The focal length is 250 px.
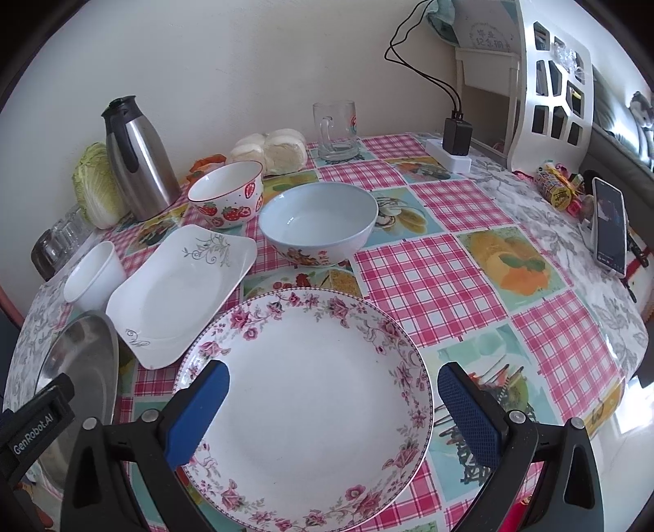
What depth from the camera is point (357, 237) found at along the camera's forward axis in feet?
0.660

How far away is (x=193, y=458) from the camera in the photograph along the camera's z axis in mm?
122

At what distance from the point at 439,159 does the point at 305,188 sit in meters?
0.313

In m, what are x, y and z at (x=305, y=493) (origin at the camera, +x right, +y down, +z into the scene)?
(-0.017, 0.130, 0.120)

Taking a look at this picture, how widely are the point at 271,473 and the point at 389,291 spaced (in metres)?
0.181

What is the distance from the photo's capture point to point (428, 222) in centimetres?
29.0

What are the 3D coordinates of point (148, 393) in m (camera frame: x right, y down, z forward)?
(-0.173, 0.099, 0.175)

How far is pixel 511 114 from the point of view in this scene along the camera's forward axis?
35.5cm

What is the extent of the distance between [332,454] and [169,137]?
2.346 feet

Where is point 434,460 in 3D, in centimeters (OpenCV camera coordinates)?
(7.0, 11.6, 13.0)

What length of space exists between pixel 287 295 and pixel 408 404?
12.4 cm

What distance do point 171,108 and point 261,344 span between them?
624 millimetres

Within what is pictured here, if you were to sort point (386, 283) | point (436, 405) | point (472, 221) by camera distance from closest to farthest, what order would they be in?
point (436, 405) < point (386, 283) < point (472, 221)

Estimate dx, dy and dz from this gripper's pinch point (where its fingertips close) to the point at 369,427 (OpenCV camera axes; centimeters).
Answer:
(2.4, 5.6, 1.9)

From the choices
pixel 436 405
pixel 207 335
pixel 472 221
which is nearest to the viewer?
pixel 436 405

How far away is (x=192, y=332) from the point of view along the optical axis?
0.207 m

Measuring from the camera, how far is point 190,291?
0.248 metres

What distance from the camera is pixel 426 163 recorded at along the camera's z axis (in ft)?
1.361

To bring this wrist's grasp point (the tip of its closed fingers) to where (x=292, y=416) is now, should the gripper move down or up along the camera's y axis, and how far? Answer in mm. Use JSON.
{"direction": "down", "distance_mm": 53}

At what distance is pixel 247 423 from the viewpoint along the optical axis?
0.156 meters

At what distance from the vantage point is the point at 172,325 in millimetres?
220

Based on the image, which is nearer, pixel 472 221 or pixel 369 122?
pixel 472 221

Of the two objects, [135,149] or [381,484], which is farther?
[135,149]

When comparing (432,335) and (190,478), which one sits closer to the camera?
(190,478)

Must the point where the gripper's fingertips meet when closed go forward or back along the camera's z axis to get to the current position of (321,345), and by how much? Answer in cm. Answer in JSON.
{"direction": "forward", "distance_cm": 6.4}

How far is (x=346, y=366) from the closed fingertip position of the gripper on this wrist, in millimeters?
56
